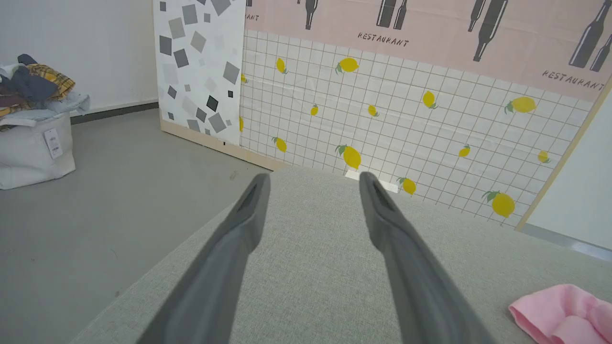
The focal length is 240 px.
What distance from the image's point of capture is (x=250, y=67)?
1028 millimetres

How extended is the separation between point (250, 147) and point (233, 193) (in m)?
0.281

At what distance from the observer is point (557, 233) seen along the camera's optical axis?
0.955 m

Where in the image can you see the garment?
[564, 310]

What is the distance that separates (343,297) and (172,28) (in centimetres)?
133.5

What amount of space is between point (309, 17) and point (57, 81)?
95.8 centimetres

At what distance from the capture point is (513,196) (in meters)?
0.823

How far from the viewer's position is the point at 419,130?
87.0cm

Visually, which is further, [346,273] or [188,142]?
[188,142]

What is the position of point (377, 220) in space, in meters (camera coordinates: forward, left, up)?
(0.085, -0.027, -0.021)

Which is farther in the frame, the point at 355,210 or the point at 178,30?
the point at 178,30

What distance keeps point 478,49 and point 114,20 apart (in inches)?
72.51

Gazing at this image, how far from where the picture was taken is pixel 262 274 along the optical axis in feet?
0.870

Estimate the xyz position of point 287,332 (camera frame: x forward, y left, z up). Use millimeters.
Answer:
(213, 16, -159)

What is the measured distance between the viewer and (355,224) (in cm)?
36.1

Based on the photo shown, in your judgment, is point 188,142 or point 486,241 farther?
point 188,142

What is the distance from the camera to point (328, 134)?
1011mm

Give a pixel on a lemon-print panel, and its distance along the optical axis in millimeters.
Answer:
(406,120), 874 millimeters

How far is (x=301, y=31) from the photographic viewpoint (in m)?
0.896
